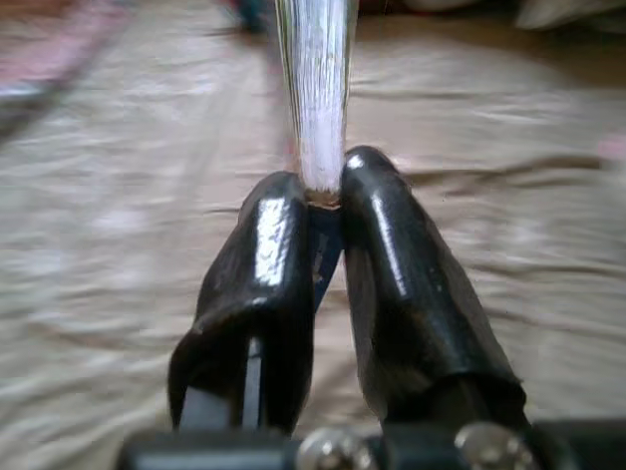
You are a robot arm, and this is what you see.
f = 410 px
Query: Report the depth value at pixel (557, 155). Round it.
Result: I'd say 55 centimetres.
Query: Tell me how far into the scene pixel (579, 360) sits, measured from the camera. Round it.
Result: The camera is 39 centimetres from pixel (579, 360).
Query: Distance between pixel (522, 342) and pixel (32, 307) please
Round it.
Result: They're about 57 centimetres apart.
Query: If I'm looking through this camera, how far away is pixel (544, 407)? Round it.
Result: Estimated at 36 centimetres.
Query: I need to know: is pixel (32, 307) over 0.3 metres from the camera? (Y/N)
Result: Y
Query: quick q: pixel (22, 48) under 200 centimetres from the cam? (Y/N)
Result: Y
